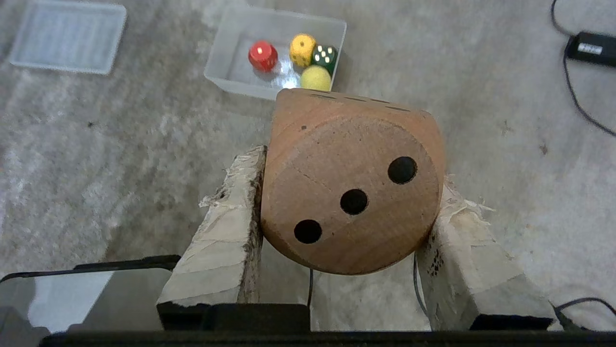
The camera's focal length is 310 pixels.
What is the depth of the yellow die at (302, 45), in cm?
64.0
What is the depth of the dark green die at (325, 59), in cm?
64.6
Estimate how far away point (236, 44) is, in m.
0.724
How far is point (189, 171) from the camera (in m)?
0.676
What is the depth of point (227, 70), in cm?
71.3
